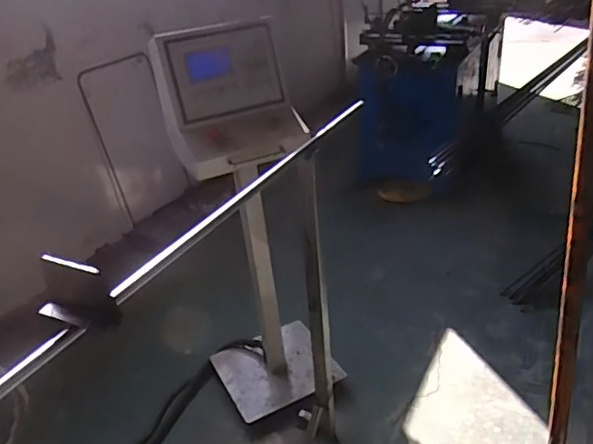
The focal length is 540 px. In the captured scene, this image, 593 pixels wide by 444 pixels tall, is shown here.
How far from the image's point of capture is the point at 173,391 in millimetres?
1956

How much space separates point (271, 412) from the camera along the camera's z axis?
177.0cm

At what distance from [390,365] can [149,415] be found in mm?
897

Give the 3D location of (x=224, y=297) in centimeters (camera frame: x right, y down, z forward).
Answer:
(-28.3, 29.7, 210.3)

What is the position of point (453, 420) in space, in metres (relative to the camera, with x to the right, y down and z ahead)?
(0.519, 0.657, 1.769)

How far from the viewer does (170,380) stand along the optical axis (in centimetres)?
196.2

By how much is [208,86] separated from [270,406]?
1052mm

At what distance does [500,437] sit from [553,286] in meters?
0.701

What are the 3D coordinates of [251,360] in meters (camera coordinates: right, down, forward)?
(-0.170, 0.523, 2.026)

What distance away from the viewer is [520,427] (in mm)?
1722

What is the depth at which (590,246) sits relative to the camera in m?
2.266

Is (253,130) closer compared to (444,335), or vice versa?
(253,130)

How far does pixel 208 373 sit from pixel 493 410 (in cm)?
101.5

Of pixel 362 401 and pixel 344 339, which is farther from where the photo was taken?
pixel 344 339

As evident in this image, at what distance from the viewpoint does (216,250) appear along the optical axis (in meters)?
2.089

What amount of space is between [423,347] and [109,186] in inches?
66.71

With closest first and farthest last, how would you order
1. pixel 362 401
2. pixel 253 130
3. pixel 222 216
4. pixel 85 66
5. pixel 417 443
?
pixel 222 216
pixel 253 130
pixel 417 443
pixel 362 401
pixel 85 66

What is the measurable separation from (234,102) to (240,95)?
0.091ft

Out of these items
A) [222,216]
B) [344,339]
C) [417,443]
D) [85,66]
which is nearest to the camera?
[222,216]

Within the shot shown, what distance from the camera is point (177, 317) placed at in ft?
6.673

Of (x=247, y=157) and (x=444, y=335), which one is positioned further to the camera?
(x=444, y=335)

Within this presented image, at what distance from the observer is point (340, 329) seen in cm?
219.6

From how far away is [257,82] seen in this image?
1.520m
